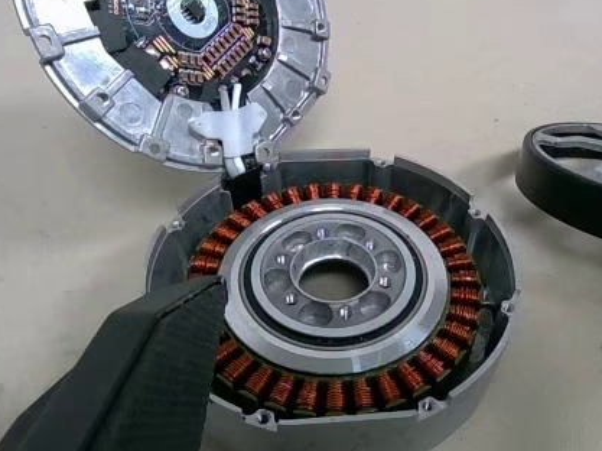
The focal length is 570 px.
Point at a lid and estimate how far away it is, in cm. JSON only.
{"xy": [173, 16], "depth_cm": 16.0}
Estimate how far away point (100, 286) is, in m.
0.170
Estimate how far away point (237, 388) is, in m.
0.128
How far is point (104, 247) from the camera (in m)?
0.181
